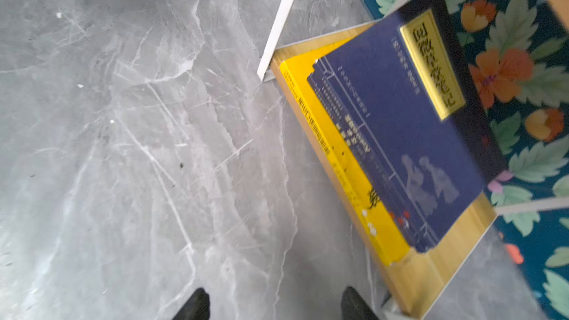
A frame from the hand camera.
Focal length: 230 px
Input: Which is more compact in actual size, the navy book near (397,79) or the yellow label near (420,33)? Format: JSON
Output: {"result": "yellow label"}
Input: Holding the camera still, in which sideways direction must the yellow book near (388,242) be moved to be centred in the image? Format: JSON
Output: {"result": "left"}
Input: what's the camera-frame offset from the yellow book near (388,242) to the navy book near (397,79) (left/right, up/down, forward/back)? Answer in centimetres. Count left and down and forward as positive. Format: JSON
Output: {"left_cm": -1.0, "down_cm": -14.3, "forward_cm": 0.4}
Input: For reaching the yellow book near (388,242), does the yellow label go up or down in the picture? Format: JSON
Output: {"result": "down"}
